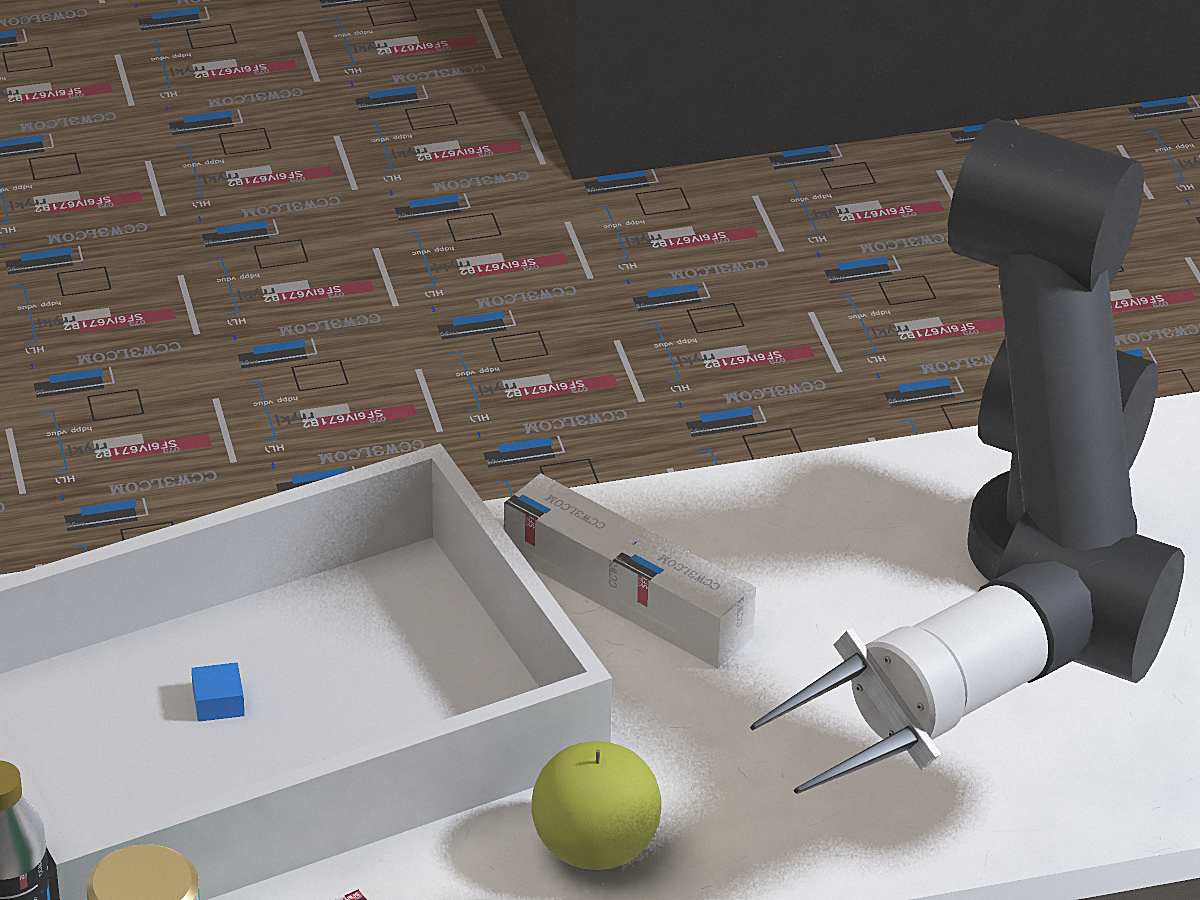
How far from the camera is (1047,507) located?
241.5cm

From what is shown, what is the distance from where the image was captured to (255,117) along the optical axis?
4.707 metres

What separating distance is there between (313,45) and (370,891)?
248.7cm

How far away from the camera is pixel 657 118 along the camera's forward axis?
459.1 cm

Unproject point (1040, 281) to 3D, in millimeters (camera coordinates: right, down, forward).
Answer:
(271, -104, 2406)

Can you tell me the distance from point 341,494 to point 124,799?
0.271 m

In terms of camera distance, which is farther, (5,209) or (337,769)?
(5,209)

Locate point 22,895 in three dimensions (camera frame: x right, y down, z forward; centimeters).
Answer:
(-34.9, 26.9, 236.7)

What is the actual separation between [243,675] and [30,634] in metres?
0.144

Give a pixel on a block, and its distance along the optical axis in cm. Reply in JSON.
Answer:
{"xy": [218, 691], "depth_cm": 257.8}

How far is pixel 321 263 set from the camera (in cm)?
448.9

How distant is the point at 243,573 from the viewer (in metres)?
2.664

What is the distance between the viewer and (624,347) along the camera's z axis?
4382 millimetres

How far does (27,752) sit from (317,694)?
19.5 cm

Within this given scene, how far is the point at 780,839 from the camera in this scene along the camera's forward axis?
2515 mm

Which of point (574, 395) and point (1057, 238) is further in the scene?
point (574, 395)

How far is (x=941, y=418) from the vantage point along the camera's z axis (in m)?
4.297

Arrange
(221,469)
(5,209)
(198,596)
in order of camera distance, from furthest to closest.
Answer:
(5,209)
(221,469)
(198,596)
